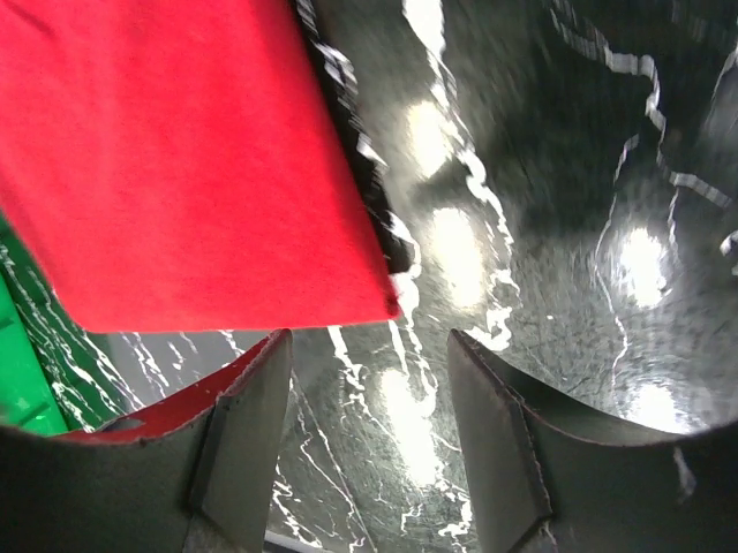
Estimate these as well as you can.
Counting only the direction the gripper points, the red cloth near (180, 195) is ahead of the jaw tips by 7.6 cm.
Relative to the jaws, the side-to-side position of the red cloth near (180, 195) is 8.3 cm to the left.
